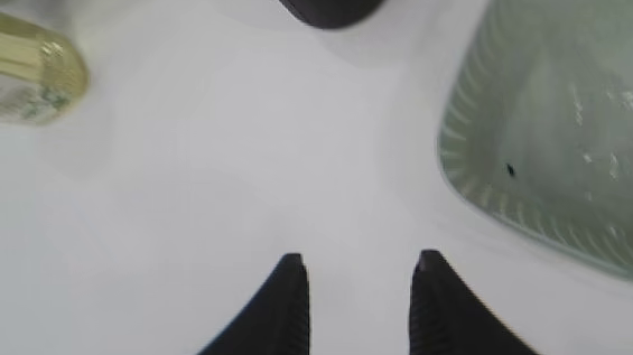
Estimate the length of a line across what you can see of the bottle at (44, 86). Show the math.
True size ≈ 6.4 cm
Opposite edges: (44, 29), (44, 123)
Apparent size = 123 - 29 = 94 px
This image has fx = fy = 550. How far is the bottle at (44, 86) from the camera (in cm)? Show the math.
Depth = focal length × true size / apparent size = 550 × 6.4 / 94 = 37.4 cm
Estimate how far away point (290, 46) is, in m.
0.369
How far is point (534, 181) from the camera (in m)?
0.335
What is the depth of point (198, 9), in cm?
38.4
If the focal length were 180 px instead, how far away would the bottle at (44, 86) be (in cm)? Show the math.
Depth = focal length × true size / apparent size = 180 × 6.4 / 94 = 12.3 cm
